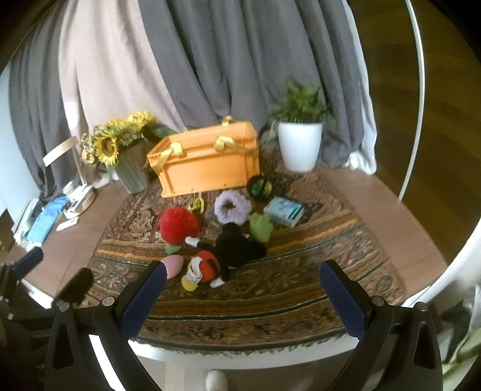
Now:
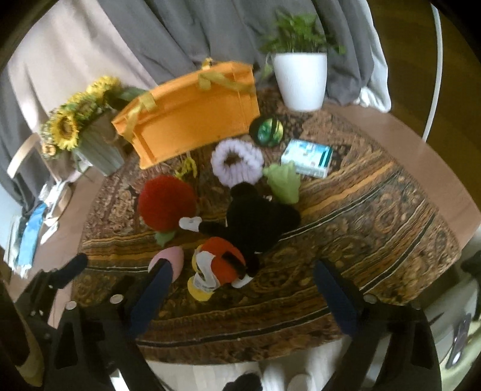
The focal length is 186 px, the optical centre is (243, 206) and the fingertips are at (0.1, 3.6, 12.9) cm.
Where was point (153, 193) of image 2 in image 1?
[171, 219]
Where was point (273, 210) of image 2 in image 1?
[248, 244]
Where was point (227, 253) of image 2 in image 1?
[210, 260]
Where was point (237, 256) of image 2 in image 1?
[216, 264]
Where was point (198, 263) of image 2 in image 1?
[191, 263]
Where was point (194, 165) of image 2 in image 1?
[202, 204]
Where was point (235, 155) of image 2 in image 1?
[231, 203]
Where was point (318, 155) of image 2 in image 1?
[290, 211]
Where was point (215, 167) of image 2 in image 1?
[216, 208]
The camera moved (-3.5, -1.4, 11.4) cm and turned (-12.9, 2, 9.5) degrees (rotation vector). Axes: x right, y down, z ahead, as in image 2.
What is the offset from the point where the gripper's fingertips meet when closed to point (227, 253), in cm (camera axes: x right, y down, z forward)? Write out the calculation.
Same point in image 1: (210, 260)
Lens distortion: small
Corrected for the turn = (210, 260) rotated by (12.9, -2, -9.5) degrees = (210, 222)
Shift in y = 222 - 253 = -31 px
Pixels from centre = 222 - 206 = 16 px
Depth = (focal length · move down - pixels from centre · move ahead) / shift = (186 · (-1.4) - 16 · 11.4) / (-31) = (-260.4 - 182.4) / (-31) = -442.8 / (-31) = 14.3 cm
Right of the camera = (x - centre x) · depth / focal length = (227 - 243) · 14.3 / 186 = -1.2 cm
Down from the camera = (y - centre y) · depth / focal length = (253 - 206) · 14.3 / 186 = 3.6 cm
From the fingertips = (right, down, depth) - fingertips = (-1.2, 3.6, 14.3) - (0.1, 3.6, 12.9) = (-1.3, 0.0, 1.4) cm
If I closed now, would that point be between the fingertips? maybe
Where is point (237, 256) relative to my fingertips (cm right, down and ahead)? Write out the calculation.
Same point in image 1: (216, 264)
Lens distortion: small
Corrected for the turn = (216, 264) rotated by (12.9, -2, -9.5) degrees = (217, 225)
Shift in y = 225 - 256 = -31 px
Pixels from centre = 225 - 206 = 19 px
Depth = (focal length · move down - pixels from centre · move ahead) / shift = (186 · (-1.4) - 19 · 11.4) / (-31) = (-260.4 - 216.6) / (-31) = -477 / (-31) = 15.4 cm
Right of the camera = (x - centre x) · depth / focal length = (237 - 243) · 15.4 / 186 = -0.5 cm
Down from the camera = (y - centre y) · depth / focal length = (256 - 206) · 15.4 / 186 = 4.1 cm
From the fingertips = (right, down, depth) - fingertips = (-0.5, 4.1, 15.4) - (0.1, 3.6, 12.9) = (-0.6, 0.5, 2.5) cm
If I closed now, would that point be between the fingertips? no
